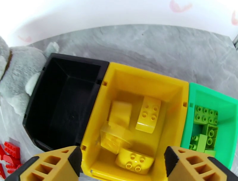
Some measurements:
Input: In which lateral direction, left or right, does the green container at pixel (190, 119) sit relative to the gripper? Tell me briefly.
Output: Easy: right.
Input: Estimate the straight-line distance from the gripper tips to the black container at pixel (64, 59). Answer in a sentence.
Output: It's 17cm.
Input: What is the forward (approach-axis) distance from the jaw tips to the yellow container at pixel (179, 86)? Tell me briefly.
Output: 9cm along the approach axis.
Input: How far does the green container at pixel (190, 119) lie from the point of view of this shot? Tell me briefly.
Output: 14cm.
